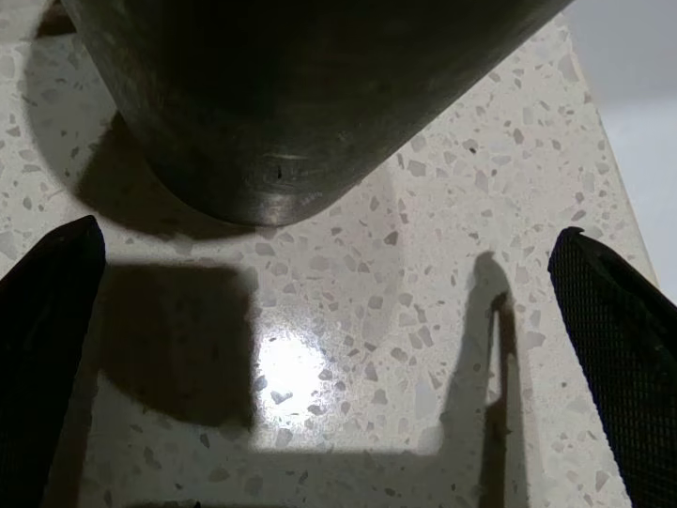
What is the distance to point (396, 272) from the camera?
0.493 ft

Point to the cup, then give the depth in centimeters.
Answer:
[279, 68], 5.8 centimeters

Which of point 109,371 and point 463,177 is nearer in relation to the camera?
point 109,371

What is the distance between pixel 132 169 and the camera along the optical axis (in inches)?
5.56

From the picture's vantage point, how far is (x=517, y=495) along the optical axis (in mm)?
145

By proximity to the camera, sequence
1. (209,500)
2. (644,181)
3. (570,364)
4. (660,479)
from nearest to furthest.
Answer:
(660,479), (209,500), (570,364), (644,181)

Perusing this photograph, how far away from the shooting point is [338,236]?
0.149m

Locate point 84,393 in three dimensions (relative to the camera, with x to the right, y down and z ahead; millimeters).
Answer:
(-57, 31, 128)

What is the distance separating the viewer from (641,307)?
0.107 meters

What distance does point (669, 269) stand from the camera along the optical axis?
11.98 inches

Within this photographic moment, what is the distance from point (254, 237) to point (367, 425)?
52 mm

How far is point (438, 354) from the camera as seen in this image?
148 millimetres

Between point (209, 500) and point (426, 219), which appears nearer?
point (209, 500)

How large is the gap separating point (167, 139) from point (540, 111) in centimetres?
11.4

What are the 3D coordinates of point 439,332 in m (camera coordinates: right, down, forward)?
(0.024, 0.019, 0.149)

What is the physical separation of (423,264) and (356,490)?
56 mm

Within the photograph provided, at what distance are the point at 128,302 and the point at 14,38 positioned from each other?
7.2cm

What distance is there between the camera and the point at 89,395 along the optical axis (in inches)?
5.05
